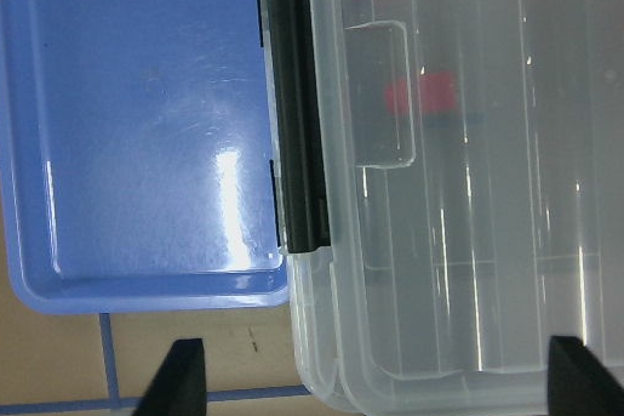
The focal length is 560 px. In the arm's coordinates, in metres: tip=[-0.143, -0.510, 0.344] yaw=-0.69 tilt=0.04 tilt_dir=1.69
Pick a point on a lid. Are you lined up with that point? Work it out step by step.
Lid: pixel (127, 53)
Spot straight below the gripper: (362, 177)
Gap right in the image: about -0.210 m
Gap up in the image: about 0.112 m
Image right, in the arm's axes = (cos(yaw), sin(yaw)) = (cos(-0.69), sin(-0.69)) = (0.771, -0.637)
Image up, in the arm's axes = (-sin(yaw), cos(yaw)) = (0.637, 0.771)
Move = gap right * image right + gap up * image up = -0.210 * (0.771, -0.637) + 0.112 * (0.637, 0.771) = (-0.091, 0.220) m
Target = tip + move = (-0.143, -0.510) + (-0.091, 0.220) = (-0.234, -0.290) m
Distance to move = sqrt((-0.091)^2 + 0.220^2) = 0.238 m
Lined up (within 0.02 m)? 0.238 >= 0.02, so no
